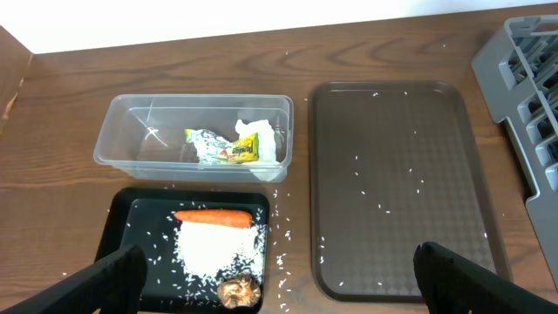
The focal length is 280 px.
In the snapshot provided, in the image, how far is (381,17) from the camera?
0.66 metres

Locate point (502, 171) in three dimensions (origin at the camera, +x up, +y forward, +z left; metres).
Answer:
(-0.026, 0.502, -0.397)

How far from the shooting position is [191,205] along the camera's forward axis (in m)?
0.51

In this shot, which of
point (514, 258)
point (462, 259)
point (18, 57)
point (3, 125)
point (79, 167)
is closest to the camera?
point (462, 259)

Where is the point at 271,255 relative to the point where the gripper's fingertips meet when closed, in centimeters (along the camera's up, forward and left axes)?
(-12.8, 37.1, 1.5)

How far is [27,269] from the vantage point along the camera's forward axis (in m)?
0.48

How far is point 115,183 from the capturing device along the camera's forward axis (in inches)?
21.04

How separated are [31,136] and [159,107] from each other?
314 mm

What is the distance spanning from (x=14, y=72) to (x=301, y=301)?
78.5 cm

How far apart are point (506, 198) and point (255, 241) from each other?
43.8 cm

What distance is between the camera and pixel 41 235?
0.50 m

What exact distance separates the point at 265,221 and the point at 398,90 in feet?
1.24

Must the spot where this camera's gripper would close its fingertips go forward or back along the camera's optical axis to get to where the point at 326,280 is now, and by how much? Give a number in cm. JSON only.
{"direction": "forward", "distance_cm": 35.0}

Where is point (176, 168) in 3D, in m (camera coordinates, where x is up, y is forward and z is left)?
(-0.019, 0.450, 0.167)

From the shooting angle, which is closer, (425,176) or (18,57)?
(425,176)

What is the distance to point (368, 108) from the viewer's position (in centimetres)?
56.7

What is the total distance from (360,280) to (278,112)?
0.31 metres

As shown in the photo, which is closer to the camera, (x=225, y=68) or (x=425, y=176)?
(x=425, y=176)

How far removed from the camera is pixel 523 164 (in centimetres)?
48.0

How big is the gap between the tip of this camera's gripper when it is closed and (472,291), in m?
0.06

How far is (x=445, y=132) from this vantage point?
1.758ft

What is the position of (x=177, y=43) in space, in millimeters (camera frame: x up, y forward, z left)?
(272, 673, 248)

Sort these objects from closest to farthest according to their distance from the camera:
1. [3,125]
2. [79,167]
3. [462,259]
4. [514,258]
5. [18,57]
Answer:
[462,259], [514,258], [79,167], [3,125], [18,57]

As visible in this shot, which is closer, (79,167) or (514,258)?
(514,258)

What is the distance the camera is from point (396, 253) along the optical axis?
0.46m

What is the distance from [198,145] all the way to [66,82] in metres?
0.39

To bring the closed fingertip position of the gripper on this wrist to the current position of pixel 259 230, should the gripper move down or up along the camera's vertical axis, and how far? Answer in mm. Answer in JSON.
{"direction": "down", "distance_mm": 91}
